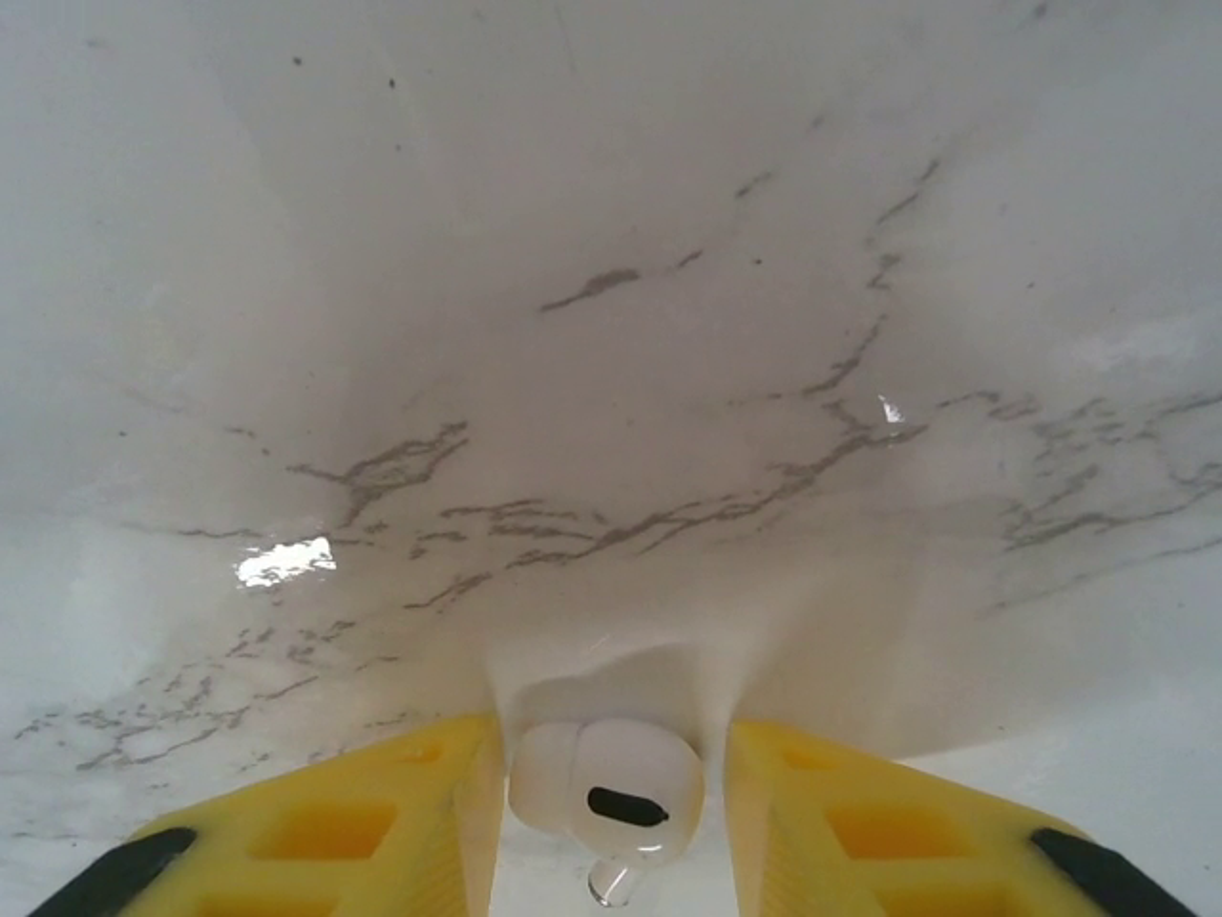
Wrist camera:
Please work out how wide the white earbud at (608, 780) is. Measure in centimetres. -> 2.1 cm.
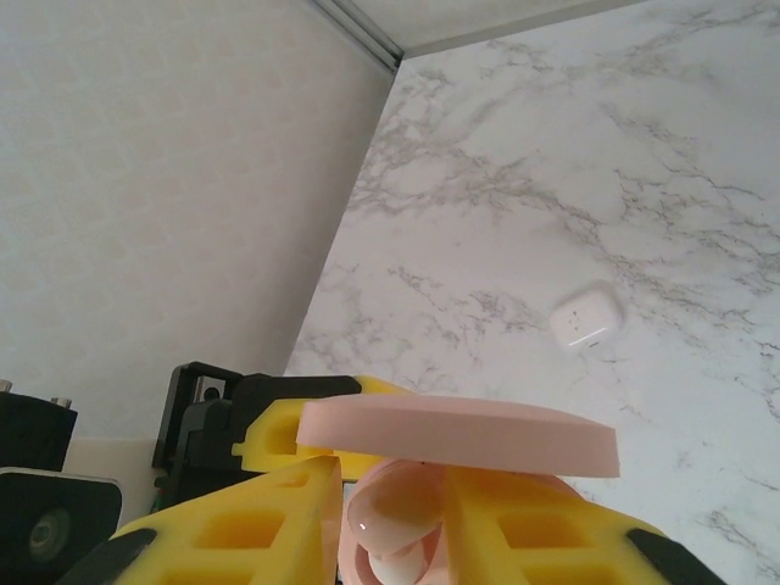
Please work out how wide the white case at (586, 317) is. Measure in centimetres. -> 6.1 cm.
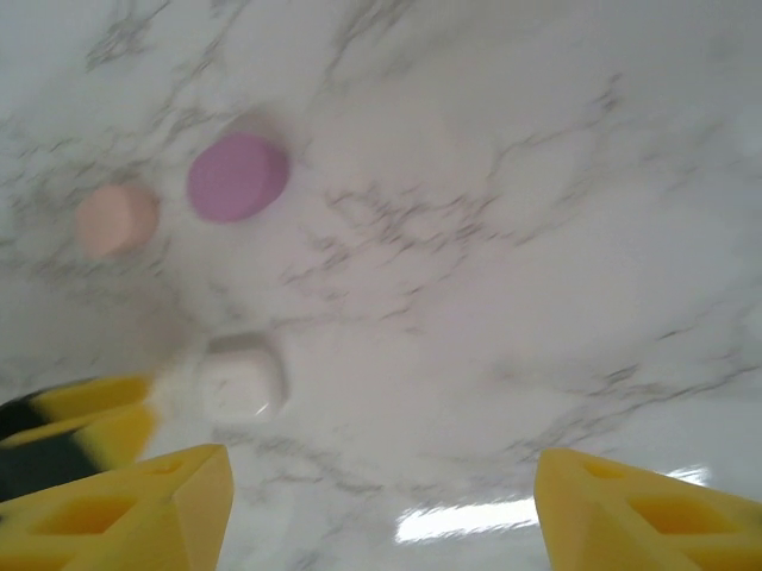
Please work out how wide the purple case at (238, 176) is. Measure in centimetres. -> 4.3 cm.
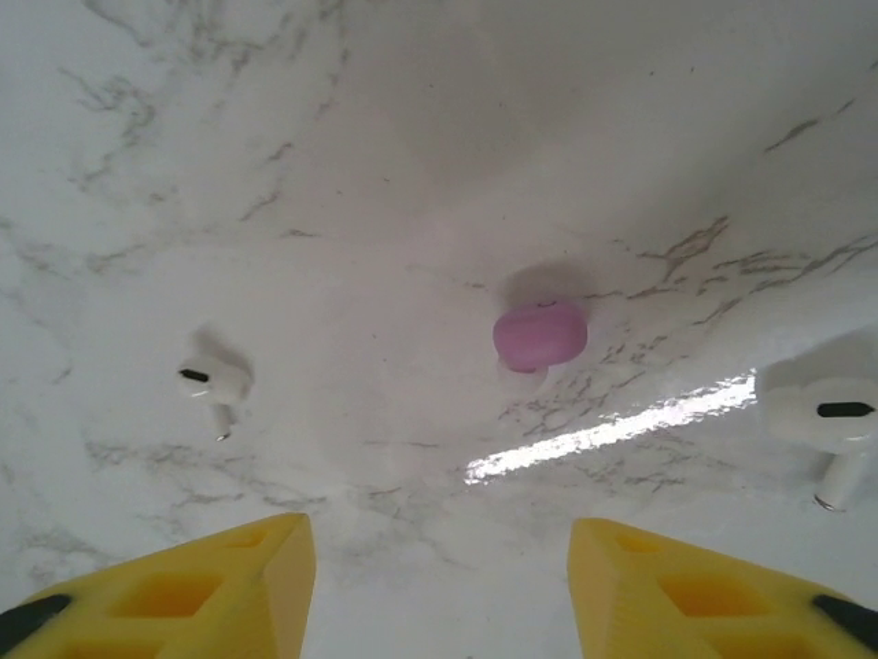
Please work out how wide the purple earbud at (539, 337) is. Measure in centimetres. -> 1.5 cm.
